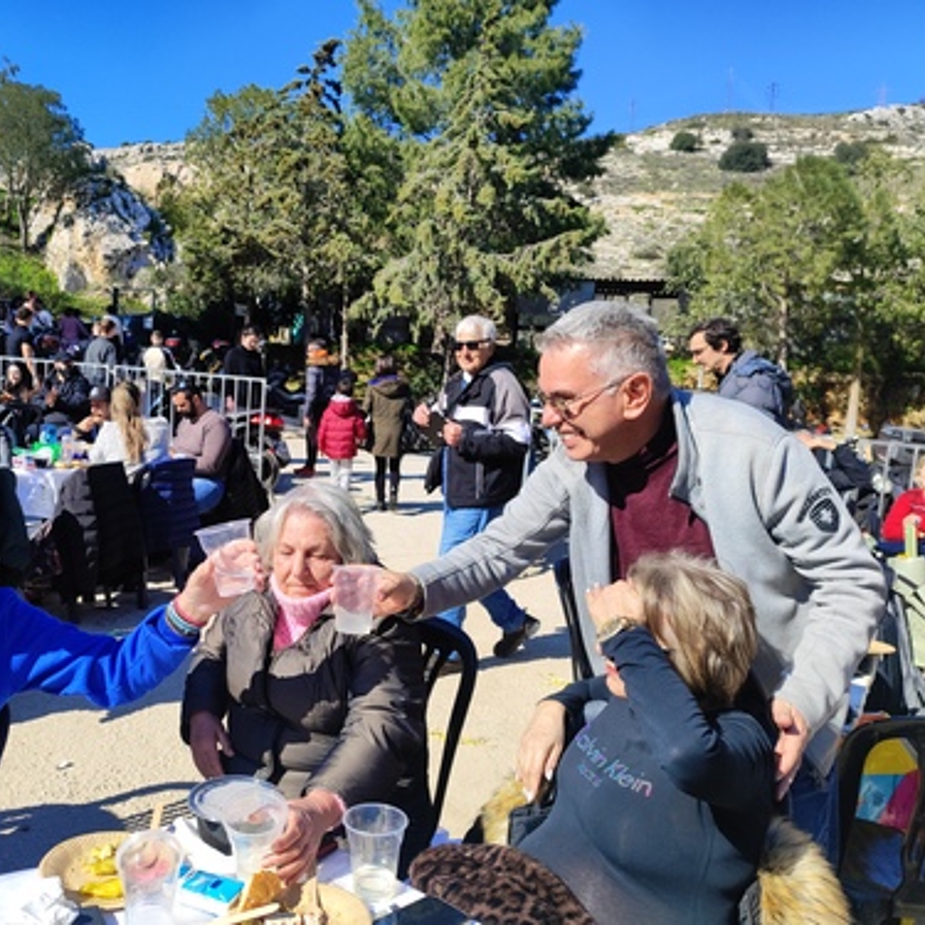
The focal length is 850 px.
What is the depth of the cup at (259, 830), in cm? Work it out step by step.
Endpoints: (250, 782), (249, 879)
True span ≈ 11.5 cm
Span in pixels = √((250 − 249)² + (879 − 782)²) = 97 px
Distance = focal length × true span ÷ span in pixels = 850 × 11.5 ÷ 97 = 100.8 cm
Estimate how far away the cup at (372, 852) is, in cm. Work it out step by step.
Endpoints: (389, 804), (374, 914)
True span ≈ 13.9 cm
Span in pixels = √((389 − 374)² + (914 − 804)²) = 111 px
Distance = focal length × true span ÷ span in pixels = 850 × 13.9 ÷ 111 = 106.4 cm
